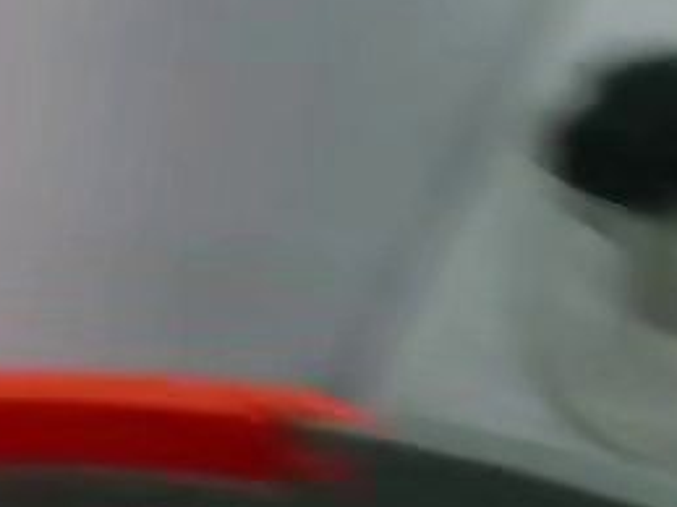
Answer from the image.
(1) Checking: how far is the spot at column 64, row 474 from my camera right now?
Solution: Depth: 39.5 cm.
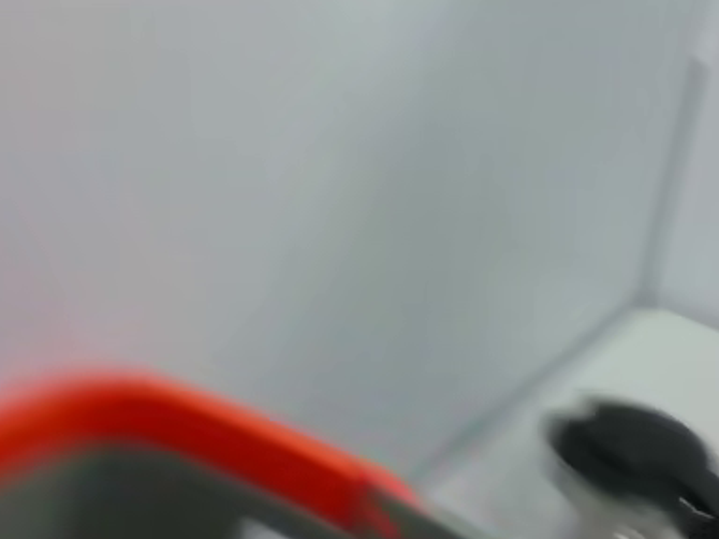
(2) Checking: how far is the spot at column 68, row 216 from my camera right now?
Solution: Depth: 39.4 cm.
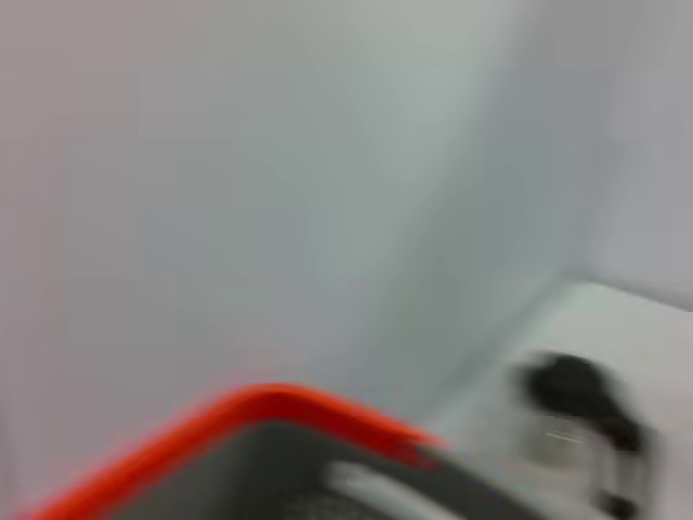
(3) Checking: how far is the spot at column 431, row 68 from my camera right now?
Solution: Depth: 44.0 cm.
